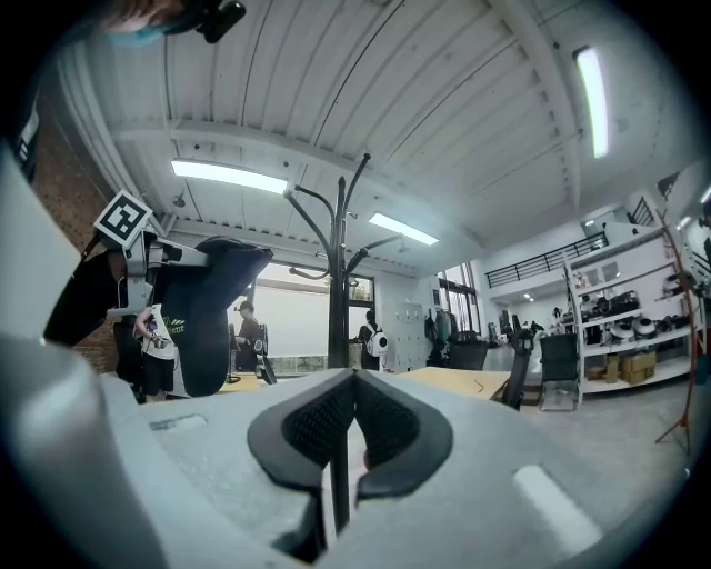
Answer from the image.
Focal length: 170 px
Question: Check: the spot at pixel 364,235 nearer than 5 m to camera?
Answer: yes

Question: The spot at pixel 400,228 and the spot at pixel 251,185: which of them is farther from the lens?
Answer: The spot at pixel 400,228 is further away.

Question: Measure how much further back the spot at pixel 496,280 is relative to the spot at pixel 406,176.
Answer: 2.85 m behind.

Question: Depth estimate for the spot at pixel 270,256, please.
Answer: Roughly 0.30 m.

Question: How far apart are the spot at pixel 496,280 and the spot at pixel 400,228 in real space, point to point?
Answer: My estimate is 4.67 m.

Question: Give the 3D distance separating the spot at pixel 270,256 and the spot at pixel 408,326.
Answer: Roughly 3.50 m in a straight line.

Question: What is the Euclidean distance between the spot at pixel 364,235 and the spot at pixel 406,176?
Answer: That's roughly 1.36 m.

